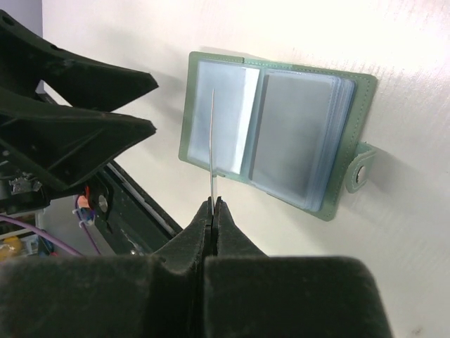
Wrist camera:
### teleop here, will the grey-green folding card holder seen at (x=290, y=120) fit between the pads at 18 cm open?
yep

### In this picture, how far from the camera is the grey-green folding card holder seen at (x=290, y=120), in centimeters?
20.1 cm

